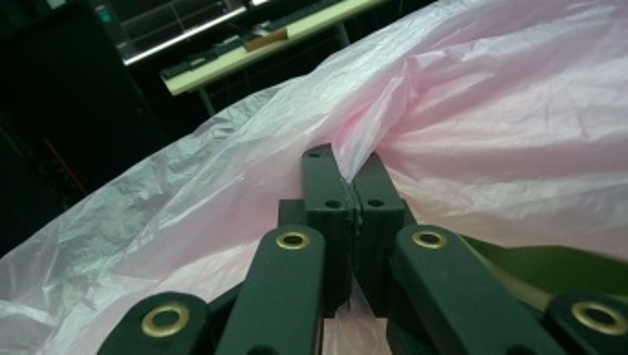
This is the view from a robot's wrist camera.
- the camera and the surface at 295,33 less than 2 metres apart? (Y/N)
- Y.
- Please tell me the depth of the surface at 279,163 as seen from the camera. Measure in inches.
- Around 4.1 inches.
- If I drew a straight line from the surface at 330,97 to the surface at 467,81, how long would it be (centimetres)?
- Around 3.8 centimetres.
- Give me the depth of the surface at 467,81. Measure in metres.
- Around 0.110 metres.
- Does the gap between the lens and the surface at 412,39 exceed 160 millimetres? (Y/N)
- N.
